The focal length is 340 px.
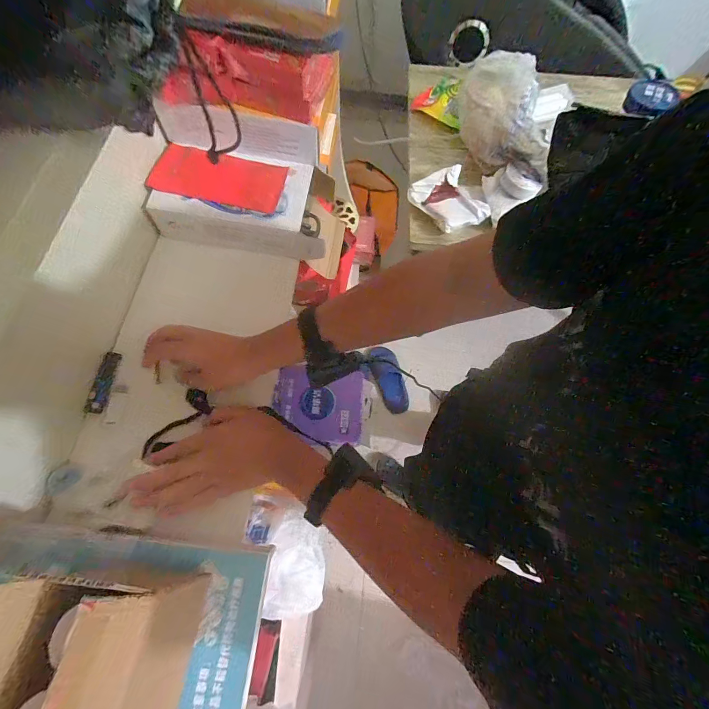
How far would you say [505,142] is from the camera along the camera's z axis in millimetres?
754

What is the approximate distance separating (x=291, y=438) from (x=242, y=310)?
0.777 ft

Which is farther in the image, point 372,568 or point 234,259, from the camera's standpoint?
point 234,259

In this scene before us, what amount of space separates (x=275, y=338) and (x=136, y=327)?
0.228m

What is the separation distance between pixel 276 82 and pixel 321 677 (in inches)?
66.66

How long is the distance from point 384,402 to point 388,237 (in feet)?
2.128

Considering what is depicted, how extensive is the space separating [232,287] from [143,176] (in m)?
0.191

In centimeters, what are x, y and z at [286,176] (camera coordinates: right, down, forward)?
(-10.4, -27.4, 52.3)

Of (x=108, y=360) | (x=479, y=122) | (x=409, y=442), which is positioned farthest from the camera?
(x=409, y=442)

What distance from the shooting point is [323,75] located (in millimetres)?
452

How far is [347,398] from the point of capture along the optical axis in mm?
740

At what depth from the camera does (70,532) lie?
34.2 cm

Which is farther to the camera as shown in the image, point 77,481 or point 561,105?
point 561,105

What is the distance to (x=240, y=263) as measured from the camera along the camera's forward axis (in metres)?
0.541

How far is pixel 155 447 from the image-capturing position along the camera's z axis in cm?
41.7

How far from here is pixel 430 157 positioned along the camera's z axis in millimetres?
916

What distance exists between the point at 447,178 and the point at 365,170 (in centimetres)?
38.3

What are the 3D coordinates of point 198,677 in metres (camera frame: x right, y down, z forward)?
(-0.147, 0.304, 0.320)

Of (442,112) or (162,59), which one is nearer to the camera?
(162,59)

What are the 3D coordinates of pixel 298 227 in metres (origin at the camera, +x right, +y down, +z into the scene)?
(-0.082, -0.186, 0.495)

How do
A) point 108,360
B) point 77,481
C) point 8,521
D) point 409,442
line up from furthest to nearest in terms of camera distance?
point 409,442, point 108,360, point 77,481, point 8,521

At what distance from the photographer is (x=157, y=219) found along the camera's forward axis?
1.636 ft

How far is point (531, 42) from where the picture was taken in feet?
3.740
